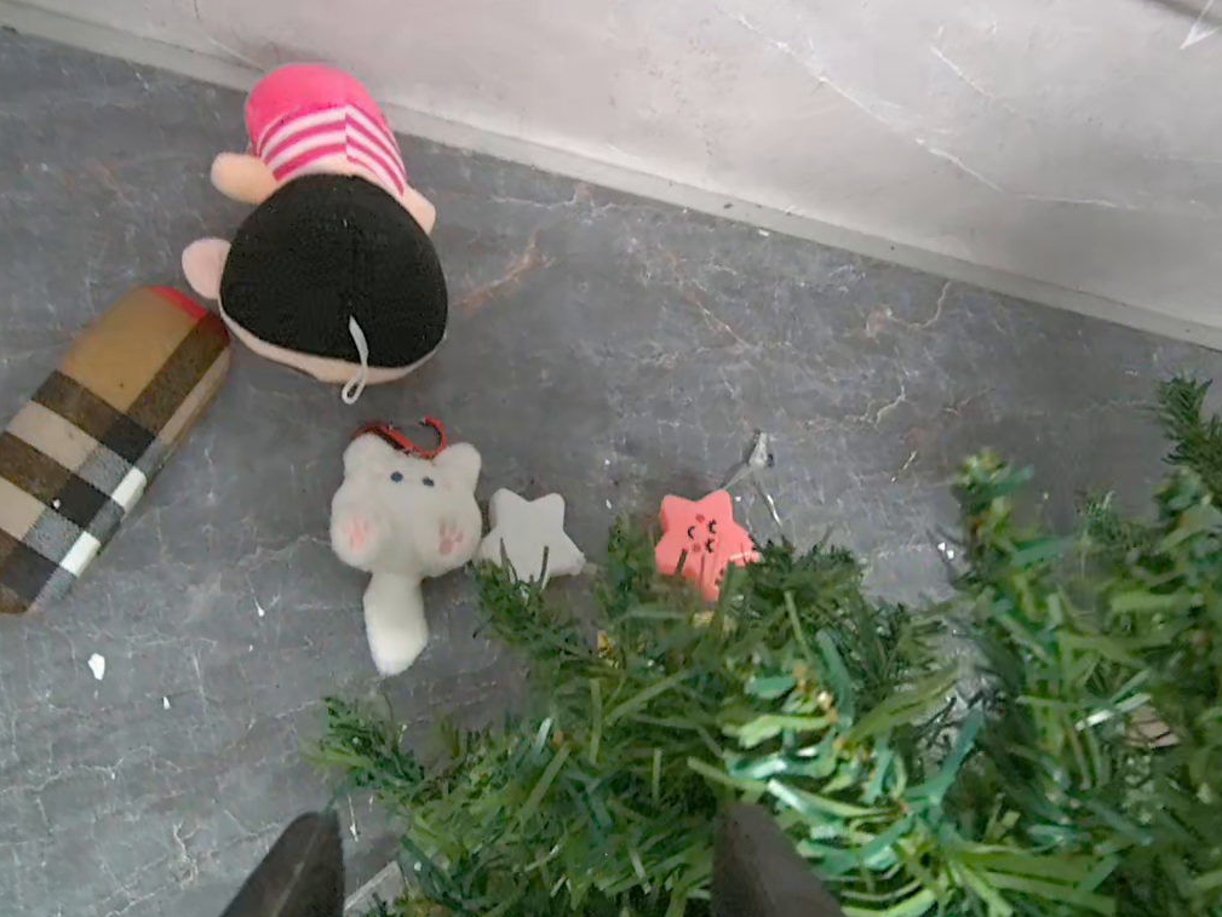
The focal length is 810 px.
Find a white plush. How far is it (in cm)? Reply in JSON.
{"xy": [405, 519], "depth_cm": 39.0}
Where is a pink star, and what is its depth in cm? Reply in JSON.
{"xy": [704, 539], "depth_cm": 45.7}
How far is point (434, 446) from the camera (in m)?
0.453
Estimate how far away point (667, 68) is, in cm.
53.1
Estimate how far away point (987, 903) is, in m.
0.132
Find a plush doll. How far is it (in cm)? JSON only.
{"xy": [325, 281], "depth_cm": 38.4}
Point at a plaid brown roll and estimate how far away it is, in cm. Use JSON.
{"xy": [82, 448], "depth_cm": 36.5}
